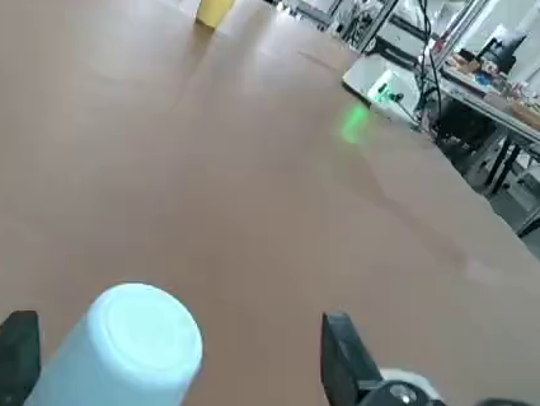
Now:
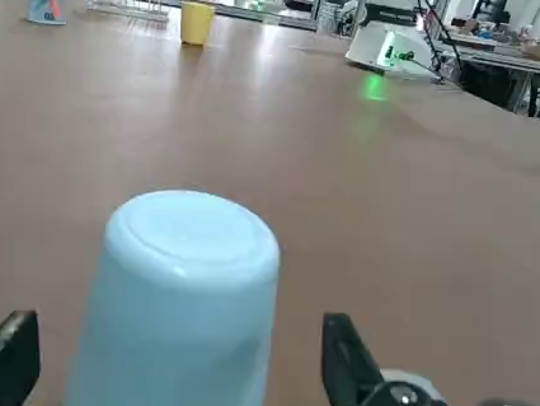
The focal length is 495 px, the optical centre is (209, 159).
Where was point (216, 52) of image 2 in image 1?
[224, 42]
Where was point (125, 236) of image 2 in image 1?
[100, 327]
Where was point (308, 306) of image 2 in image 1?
[217, 354]
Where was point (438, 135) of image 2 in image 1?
[388, 197]
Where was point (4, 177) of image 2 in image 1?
[6, 164]
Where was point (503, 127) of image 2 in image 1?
[448, 200]
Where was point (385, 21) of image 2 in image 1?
[388, 58]
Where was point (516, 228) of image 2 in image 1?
[408, 315]
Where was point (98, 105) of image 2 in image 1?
[101, 90]
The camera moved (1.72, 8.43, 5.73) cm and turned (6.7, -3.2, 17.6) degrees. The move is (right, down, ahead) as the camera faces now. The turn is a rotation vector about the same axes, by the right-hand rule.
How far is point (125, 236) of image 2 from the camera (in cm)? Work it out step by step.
Same point in image 1: (100, 327)
Lens distortion: small
With the camera's turn undone = (100, 327) rotated by (-6.7, 3.2, -17.6) degrees = (191, 415)
Shift in y = 415 − 236 = 179 px
Pixels from centre = 415 − 159 = 256 px
Depth = (focal length × move down − pixels from centre × move ahead) ÷ shift = (495 × 8.43 − 256 × 5.73) ÷ 179 = (4172.85 − 1466.88) ÷ 179 = 2705.97 ÷ 179 = 15.1 cm
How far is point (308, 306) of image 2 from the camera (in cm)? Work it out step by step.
Same point in image 1: (217, 354)
Lens distortion: small
With the camera's turn undone = (217, 354) rotated by (-6.7, 3.2, -17.6) degrees = (317, 408)
Shift in y = 408 − 306 = 102 px
Pixels from centre = 408 − 159 = 249 px
Depth = (focal length × move down − pixels from centre × move ahead) ÷ shift = (495 × 8.43 − 249 × 5.73) ÷ 102 = (4172.85 − 1426.77) ÷ 102 = 2746.08 ÷ 102 = 26.9 cm
